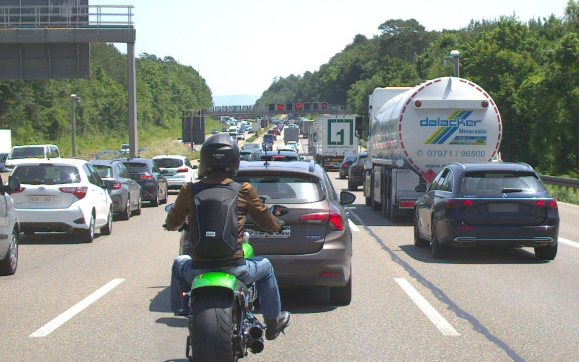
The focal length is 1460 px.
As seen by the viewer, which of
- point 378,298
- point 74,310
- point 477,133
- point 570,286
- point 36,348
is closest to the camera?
point 36,348

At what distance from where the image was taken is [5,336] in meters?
12.4

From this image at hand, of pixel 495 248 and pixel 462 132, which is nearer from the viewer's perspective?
pixel 495 248

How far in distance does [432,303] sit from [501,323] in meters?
1.88

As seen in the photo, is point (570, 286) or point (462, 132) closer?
point (570, 286)

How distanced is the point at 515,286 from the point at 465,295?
4.71ft

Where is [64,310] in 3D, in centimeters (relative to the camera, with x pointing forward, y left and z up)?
(1462, 224, -128)

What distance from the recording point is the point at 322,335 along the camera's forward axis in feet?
41.1

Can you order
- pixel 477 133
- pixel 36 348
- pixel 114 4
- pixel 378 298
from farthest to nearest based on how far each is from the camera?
pixel 114 4 > pixel 477 133 > pixel 378 298 > pixel 36 348

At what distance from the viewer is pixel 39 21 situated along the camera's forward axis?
7231 cm

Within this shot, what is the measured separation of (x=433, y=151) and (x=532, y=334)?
2049 centimetres

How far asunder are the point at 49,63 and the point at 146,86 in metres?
5.21

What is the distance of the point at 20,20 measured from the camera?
71.7 m

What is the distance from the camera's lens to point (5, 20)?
2828 inches

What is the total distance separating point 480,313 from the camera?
567 inches

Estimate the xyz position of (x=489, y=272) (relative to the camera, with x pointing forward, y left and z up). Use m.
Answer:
(19.84, -2.71, -1.23)

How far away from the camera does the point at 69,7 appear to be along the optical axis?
73.0 m

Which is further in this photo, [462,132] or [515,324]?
[462,132]

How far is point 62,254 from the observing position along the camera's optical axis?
22.8 metres

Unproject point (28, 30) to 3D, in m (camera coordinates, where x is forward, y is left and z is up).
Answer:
(71.66, 12.72, 7.29)

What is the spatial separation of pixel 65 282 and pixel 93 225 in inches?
313

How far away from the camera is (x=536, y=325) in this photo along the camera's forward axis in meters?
13.6

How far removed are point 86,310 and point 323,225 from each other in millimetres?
2508
